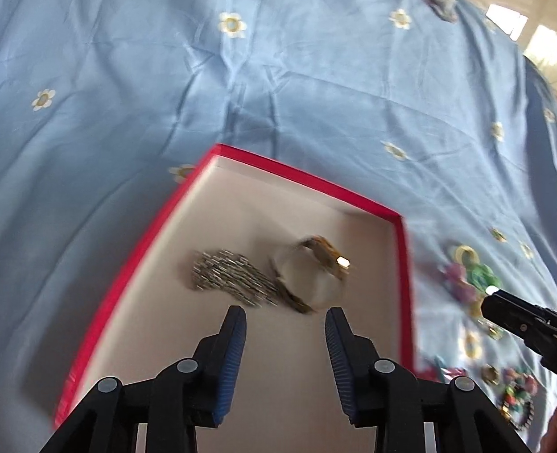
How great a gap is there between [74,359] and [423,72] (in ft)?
2.111

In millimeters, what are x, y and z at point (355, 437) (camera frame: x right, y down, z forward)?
(53, 144, 143)

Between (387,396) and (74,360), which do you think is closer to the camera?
(387,396)

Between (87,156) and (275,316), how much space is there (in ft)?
0.899

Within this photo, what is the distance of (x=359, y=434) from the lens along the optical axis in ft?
0.474

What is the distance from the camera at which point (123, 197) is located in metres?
0.217

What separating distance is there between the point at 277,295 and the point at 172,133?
0.827 ft

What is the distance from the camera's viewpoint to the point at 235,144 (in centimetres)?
33.6

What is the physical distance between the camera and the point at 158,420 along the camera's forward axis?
5.1cm

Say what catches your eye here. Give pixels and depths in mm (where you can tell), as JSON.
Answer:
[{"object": "gold watch", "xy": [314, 275], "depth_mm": 228}, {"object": "box", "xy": [405, 273], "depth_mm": 229}, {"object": "silver chain", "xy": [229, 280]}]

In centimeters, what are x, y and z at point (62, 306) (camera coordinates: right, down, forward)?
(-15.0, 5.2, 14.1)

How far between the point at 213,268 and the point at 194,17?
1.232ft

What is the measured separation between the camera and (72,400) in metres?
0.098

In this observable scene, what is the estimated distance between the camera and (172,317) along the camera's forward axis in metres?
0.173

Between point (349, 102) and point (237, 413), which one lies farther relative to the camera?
point (349, 102)

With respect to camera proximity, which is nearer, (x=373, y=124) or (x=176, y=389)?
(x=176, y=389)

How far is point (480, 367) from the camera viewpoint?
7.82 inches

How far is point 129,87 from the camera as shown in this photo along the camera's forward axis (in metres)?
0.333
